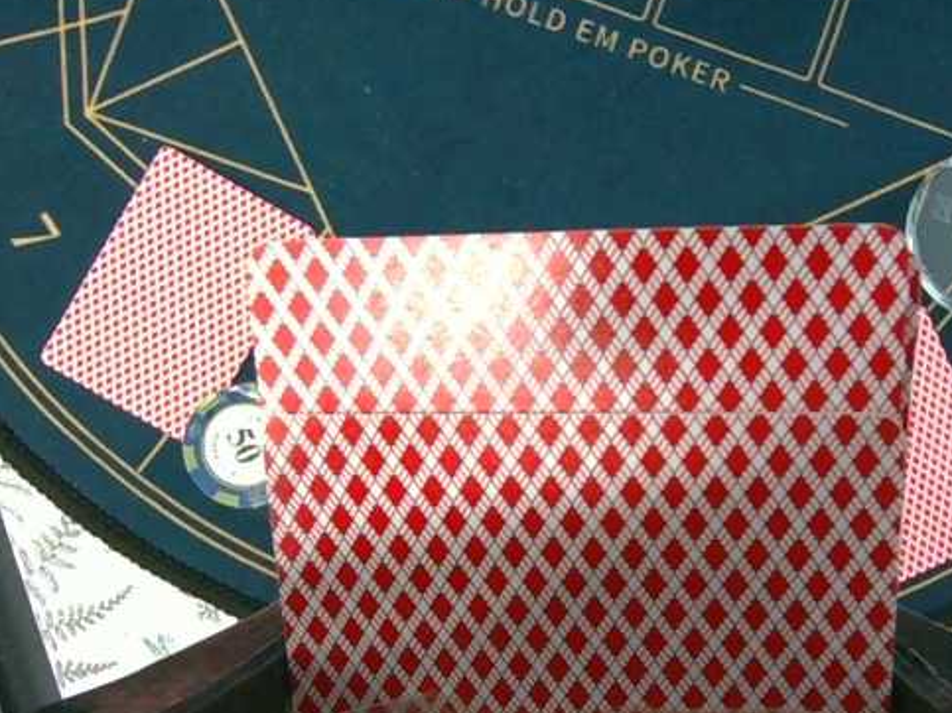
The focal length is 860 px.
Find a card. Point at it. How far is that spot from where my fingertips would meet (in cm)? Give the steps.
Where the fingertips would meet: pixel (584, 557), depth ~ 14.9 cm
Card: pixel (148, 343), depth ~ 29.8 cm
Ahead = object depth - fingertip depth = 29.8 - 14.9 = 14.9 cm
Right of the fingertips ~ -15.4 cm
Down from the fingertips ~ -5.7 cm
Distance = sqrt(ahead**2 + right**2 + down**2) = sqrt(14.9**2 + (-15.4)**2 + (-5.7)**2) = 22.2 cm
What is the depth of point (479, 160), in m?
0.302
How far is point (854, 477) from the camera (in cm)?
8.0
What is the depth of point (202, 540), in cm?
29.8
